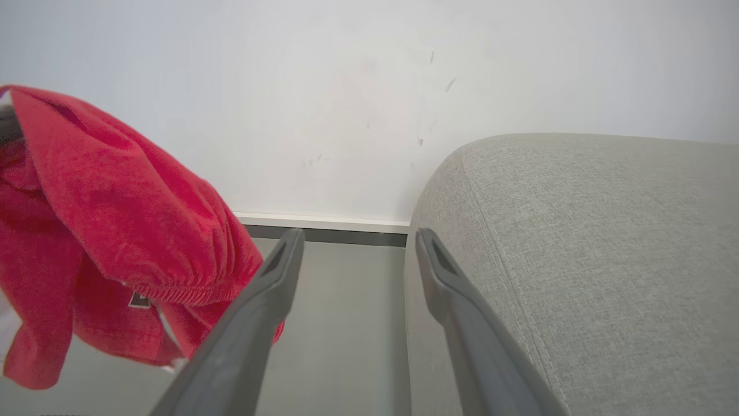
(1) How far is point (186, 272) from me, looking through this camera?
Solution: Roughly 0.16 m from the viewpoint.
(2) Estimate the camera's range to point (388, 119).
Solution: Maybe 0.45 m.
(3) In this photo, does point (107, 392) lie less than 0.9 m from the point the shot was taken from? True or false?
Solution: True
(4) How far is point (668, 216) from me, looking through this camera?
Solution: That's 0.17 m.
